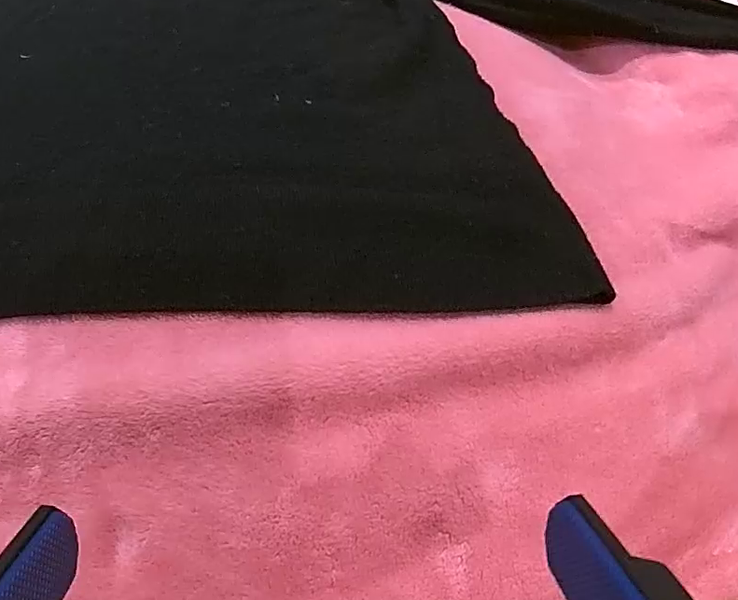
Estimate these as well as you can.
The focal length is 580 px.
depth gap pixel 311,22 vs pixel 395,188 (millimeters): 78
depth at pixel 282,46 (millimeters): 292
depth reading for pixel 526,341 (millimeters): 213
pixel 395,188 to pixel 554,144 straight line (millimeters): 140
pixel 668,191 depth beyond pixel 531,478 (millimeters): 115
pixel 554,144 distance to camera (millimeters): 323
